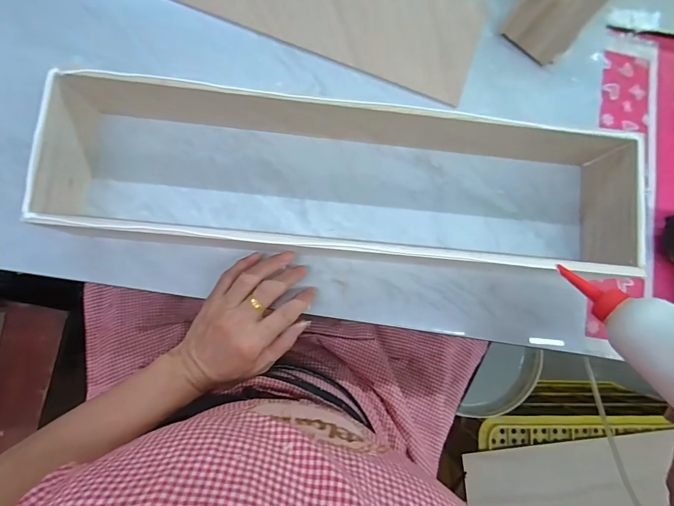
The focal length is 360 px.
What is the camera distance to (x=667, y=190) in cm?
44.8

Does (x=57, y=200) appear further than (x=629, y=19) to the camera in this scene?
No

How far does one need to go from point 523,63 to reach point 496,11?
7.0 cm

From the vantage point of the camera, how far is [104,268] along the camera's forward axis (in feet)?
1.26

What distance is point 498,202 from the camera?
41.9 centimetres

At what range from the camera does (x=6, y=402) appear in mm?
573

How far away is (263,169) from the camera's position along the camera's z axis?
406 mm

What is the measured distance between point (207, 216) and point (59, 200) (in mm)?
132

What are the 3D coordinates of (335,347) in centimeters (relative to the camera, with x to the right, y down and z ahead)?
(-0.3, 12.6, 48.4)

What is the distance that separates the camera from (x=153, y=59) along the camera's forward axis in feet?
1.31

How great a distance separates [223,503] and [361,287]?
0.837ft

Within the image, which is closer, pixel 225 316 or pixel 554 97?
pixel 225 316

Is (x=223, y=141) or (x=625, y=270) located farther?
(x=223, y=141)

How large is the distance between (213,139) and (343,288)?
0.22 metres

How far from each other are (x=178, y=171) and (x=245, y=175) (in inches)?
2.78

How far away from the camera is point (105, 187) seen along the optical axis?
0.39 meters

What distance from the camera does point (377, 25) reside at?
0.43 meters

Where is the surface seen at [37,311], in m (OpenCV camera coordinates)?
(-0.492, 0.096, 0.598)

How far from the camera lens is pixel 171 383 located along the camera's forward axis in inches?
13.51

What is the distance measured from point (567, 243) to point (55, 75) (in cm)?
54.2

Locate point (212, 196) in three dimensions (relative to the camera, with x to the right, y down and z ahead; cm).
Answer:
(-13.6, -6.2, 39.7)

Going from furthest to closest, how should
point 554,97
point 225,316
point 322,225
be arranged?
point 554,97 → point 322,225 → point 225,316

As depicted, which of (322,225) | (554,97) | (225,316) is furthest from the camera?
(554,97)
